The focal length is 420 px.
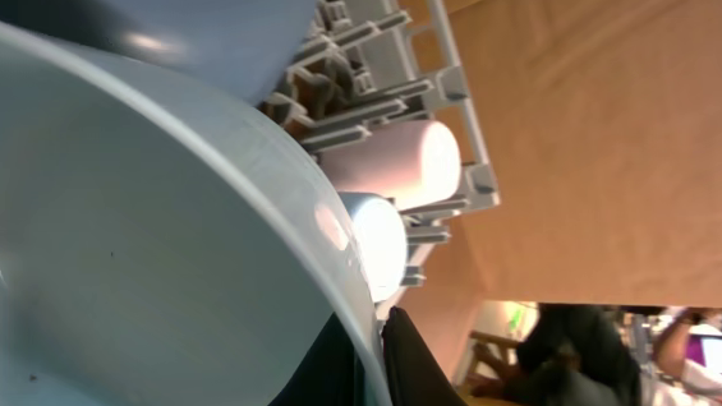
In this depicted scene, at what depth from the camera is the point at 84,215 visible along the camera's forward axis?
129mm

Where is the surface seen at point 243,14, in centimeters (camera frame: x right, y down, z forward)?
(-4.5, -7.2, 15.5)

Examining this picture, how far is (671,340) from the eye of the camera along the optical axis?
1819mm

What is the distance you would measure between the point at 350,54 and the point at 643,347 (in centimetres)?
233.8

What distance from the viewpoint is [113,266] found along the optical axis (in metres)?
0.136

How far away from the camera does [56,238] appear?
0.132 m

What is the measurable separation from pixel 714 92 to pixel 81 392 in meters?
0.501

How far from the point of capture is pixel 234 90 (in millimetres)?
166

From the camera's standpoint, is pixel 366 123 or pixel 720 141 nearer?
pixel 366 123

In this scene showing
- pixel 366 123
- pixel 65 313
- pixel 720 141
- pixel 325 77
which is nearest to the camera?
pixel 65 313

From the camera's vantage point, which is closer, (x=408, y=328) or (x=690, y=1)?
(x=408, y=328)

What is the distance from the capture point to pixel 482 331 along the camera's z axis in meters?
2.079

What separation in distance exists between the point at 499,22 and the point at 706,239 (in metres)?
0.320

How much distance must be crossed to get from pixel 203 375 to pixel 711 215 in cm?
50.3

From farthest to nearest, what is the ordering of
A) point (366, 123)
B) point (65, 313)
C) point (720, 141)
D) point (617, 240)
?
point (617, 240) → point (720, 141) → point (366, 123) → point (65, 313)

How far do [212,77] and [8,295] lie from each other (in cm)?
9.8

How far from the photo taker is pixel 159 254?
0.436 ft

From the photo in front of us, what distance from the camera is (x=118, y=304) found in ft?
0.460

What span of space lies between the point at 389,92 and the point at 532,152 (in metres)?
0.222

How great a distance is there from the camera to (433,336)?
47.7 cm

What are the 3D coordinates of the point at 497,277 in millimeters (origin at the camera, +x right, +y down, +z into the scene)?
(198, 108, 602)

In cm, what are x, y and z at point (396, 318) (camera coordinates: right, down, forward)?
(0.8, 2.5, 9.0)

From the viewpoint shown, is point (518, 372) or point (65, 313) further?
point (518, 372)
